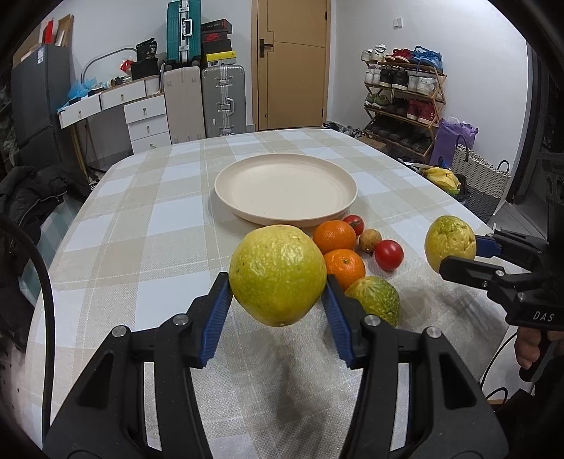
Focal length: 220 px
Q1. Could a parallel gripper set to 0.1 m close around the green-yellow fruit at <277, 268>?
A1. Yep.

Q2. How far do you reckon the green-yellow fruit at <277, 268> is from the orange at <343, 263>?
A2. Roughly 0.098 m.

Q3. Is the orange at <343, 263> farther from the camera than the plate, or is it the other way around?
A3. The plate, it's more distant.

Q4. Give the depth of the green-yellow fruit at <277, 268> relative to the camera.
A4. The camera is 0.100 m from the green-yellow fruit at <277, 268>.

